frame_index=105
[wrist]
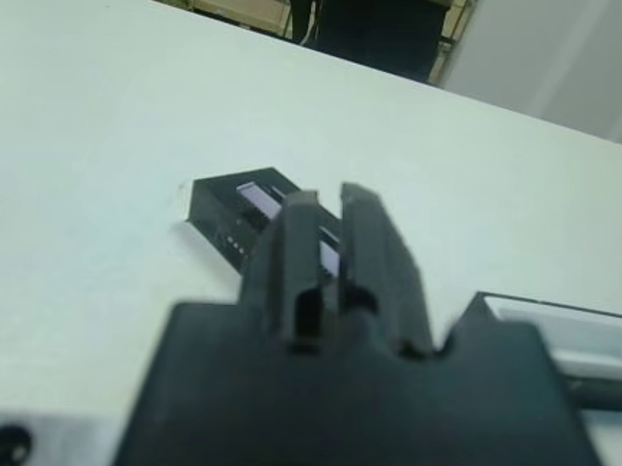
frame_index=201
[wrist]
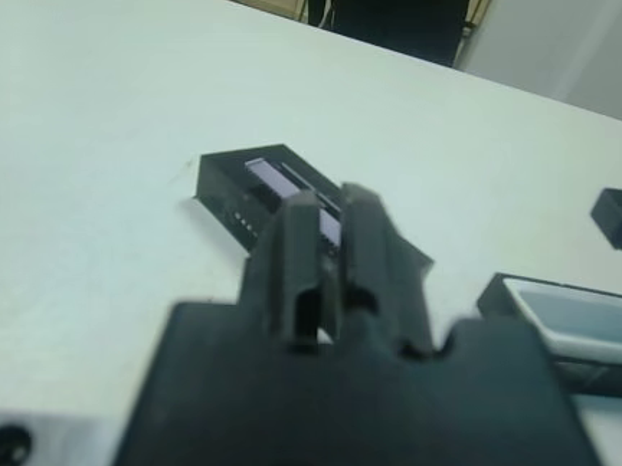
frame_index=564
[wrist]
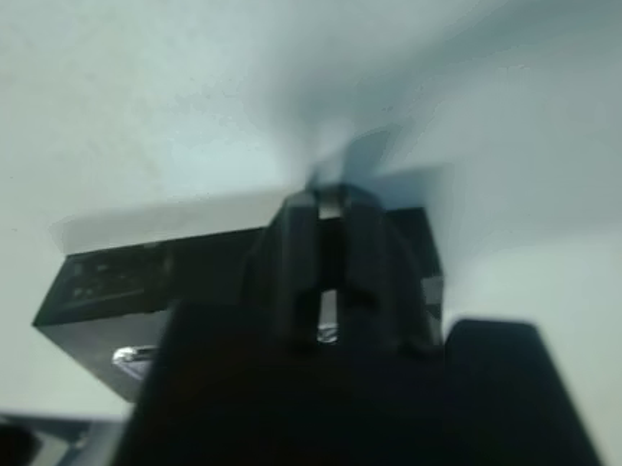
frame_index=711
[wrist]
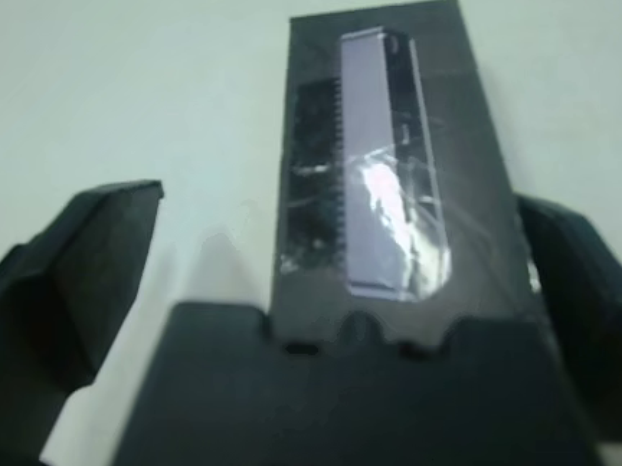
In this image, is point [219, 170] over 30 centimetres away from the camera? No
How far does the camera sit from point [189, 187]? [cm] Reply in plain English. It's roughly 15 centimetres from the lens.
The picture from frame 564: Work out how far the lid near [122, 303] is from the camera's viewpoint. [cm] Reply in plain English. The depth is 12 centimetres.
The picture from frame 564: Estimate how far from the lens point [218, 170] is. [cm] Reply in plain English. 12 centimetres or so.
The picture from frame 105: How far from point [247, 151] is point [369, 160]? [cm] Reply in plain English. It's about 11 centimetres.
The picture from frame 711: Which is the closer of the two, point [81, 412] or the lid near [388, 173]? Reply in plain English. The lid near [388, 173] is closer to the camera.
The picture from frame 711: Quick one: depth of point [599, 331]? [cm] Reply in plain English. 7 centimetres or so.
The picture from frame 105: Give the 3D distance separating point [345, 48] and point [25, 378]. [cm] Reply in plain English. 110 centimetres or so.
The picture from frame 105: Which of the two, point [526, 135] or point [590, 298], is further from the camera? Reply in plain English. Point [526, 135], I'd say.
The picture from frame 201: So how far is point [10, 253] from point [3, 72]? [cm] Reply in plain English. Roughly 18 centimetres in a straight line.
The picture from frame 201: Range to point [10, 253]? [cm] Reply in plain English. Point [10, 253] sits about 17 centimetres away.
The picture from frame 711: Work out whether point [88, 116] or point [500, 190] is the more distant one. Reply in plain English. Point [88, 116], by depth.
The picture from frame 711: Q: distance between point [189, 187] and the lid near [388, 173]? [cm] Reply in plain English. Around 8 centimetres, point to point.
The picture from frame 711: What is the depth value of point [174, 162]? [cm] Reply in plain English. 15 centimetres from the camera.
